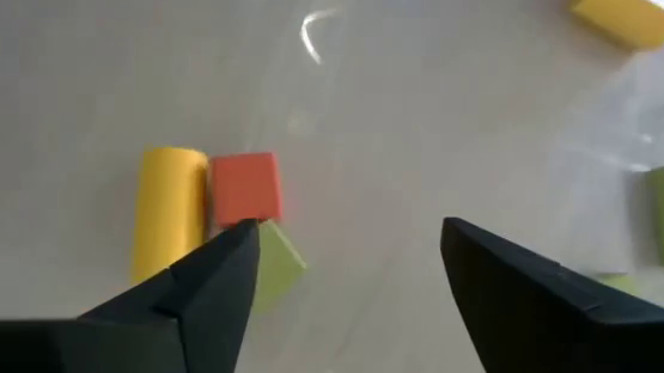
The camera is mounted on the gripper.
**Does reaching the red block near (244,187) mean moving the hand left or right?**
left

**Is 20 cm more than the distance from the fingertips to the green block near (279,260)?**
Yes.

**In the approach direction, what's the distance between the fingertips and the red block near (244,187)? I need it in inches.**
2.2

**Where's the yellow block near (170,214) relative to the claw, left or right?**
left

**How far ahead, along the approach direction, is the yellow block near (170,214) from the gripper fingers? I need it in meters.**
0.048

